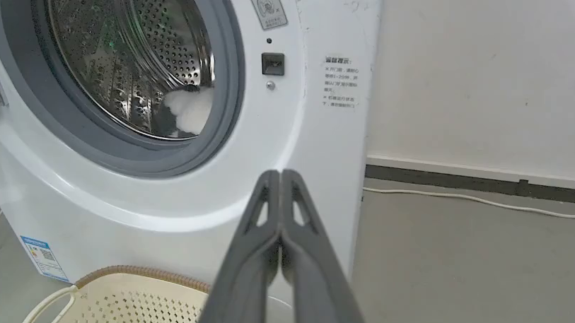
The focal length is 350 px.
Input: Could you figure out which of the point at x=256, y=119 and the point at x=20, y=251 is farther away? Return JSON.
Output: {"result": "point at x=20, y=251"}
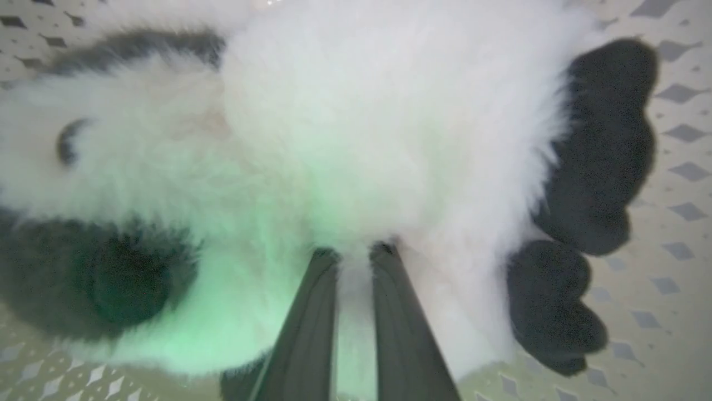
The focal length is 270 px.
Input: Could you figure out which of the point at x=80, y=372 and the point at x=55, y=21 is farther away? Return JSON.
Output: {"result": "point at x=80, y=372"}
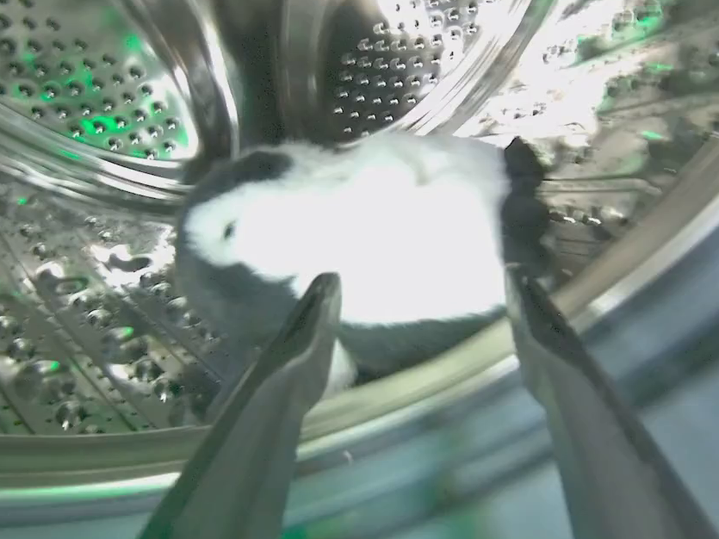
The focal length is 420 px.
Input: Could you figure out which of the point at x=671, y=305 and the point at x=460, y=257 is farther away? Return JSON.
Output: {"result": "point at x=460, y=257"}
